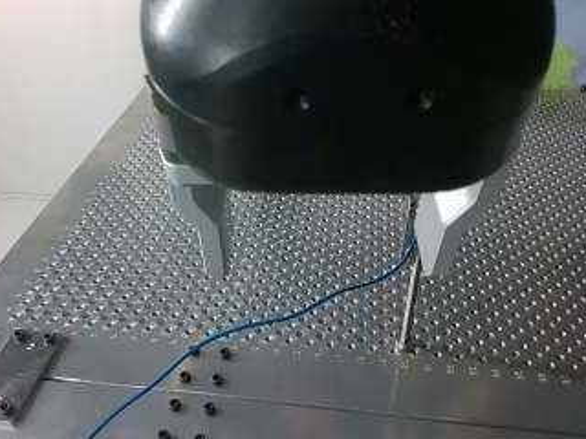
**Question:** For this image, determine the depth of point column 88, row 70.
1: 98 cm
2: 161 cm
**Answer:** 2

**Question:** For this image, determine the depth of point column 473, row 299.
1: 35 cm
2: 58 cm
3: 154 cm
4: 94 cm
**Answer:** 2

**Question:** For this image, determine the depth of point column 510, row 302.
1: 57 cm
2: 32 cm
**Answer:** 1

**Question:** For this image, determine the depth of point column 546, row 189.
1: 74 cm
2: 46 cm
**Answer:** 1

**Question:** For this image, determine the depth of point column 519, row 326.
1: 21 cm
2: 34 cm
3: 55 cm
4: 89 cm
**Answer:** 3

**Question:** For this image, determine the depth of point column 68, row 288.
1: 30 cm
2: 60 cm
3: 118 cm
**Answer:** 2

